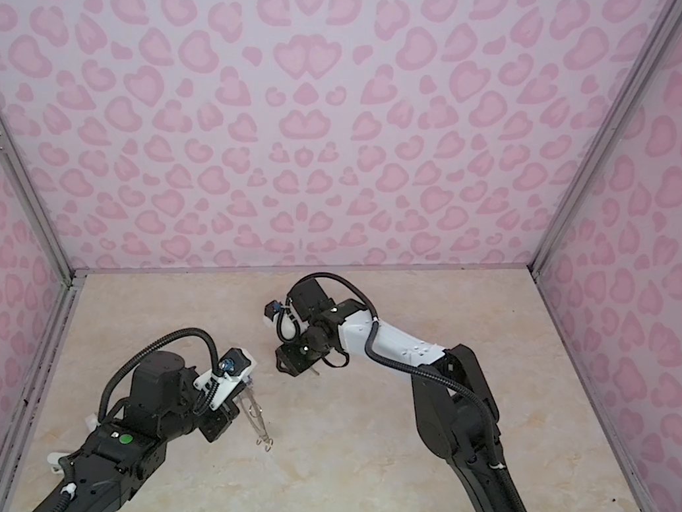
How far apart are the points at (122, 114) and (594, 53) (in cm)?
87.2
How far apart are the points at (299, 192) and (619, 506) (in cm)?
85.2
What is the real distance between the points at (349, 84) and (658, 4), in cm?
51.4
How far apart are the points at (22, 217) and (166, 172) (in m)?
0.34
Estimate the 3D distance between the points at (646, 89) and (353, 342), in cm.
71.6
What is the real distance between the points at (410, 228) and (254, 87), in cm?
49.7
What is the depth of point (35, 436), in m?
0.96
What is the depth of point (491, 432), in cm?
64.8
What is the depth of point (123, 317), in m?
1.15
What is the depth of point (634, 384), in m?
0.96
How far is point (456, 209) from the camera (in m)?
1.14
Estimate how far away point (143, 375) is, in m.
0.60
